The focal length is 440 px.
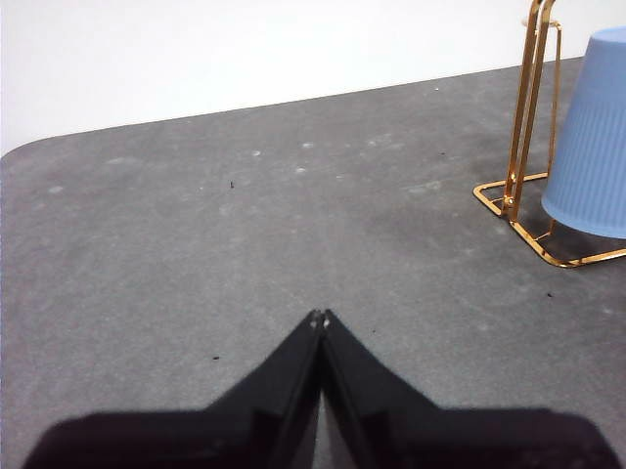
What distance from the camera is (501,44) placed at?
0.70m

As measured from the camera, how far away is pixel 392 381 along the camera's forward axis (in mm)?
88

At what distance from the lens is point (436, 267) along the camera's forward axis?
1.073ft

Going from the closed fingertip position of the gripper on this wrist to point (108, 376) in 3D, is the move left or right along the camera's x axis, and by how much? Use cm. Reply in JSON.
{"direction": "left", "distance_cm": 13.1}

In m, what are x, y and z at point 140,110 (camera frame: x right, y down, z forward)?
(-0.274, -0.189, 0.679)

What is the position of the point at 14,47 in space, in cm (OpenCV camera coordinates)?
(-42.2, -25.9, 61.0)

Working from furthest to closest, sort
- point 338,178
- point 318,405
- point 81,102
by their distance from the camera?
point 81,102 → point 338,178 → point 318,405

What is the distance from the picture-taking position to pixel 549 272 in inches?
12.21

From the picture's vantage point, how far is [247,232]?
39.5 cm

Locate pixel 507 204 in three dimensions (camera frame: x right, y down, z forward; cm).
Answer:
(15.3, -2.5, 36.6)

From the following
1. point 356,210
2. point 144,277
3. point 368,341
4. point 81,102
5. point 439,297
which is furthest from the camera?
point 81,102

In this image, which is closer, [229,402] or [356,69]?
[229,402]

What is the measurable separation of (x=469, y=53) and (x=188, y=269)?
579 mm

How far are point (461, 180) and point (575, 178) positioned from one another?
16.2 cm

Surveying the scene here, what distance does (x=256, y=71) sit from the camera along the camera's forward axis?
0.67 meters

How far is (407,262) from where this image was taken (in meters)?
0.34

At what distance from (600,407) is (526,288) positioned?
0.09 meters

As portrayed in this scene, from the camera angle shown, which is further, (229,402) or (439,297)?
(439,297)

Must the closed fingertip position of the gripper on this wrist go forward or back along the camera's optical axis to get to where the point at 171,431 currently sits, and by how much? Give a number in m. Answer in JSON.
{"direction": "back", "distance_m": 0.079}

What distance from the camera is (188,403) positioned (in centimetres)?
25.3

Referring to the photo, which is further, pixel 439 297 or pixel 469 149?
pixel 469 149

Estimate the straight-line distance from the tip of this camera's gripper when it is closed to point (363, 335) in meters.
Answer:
0.15

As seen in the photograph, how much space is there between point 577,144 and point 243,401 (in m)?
0.26

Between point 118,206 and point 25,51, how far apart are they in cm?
33.8

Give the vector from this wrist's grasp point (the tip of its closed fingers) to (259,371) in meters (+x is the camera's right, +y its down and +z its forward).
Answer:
(-0.012, 0.001, -0.041)

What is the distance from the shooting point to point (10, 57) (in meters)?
0.61

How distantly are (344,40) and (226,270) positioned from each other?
46.1 centimetres
